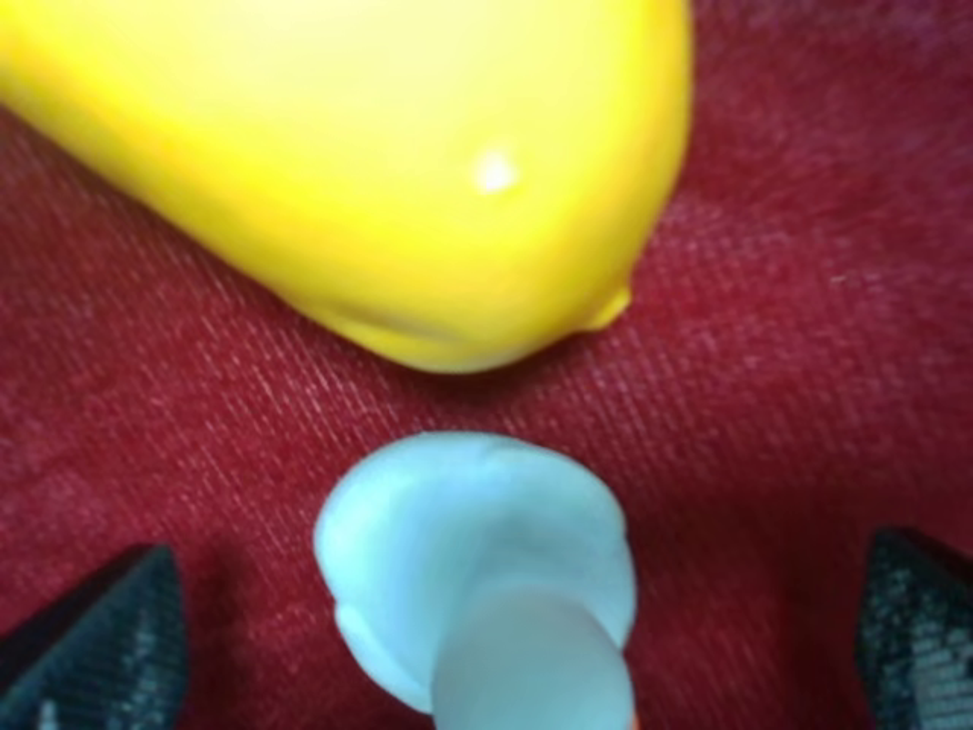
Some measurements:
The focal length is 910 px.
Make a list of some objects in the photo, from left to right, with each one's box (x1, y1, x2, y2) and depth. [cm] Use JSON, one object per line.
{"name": "yellow plastic object", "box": [0, 0, 690, 373], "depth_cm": 7.9}
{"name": "light blue plastic object", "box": [313, 432, 635, 730], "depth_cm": 12.5}

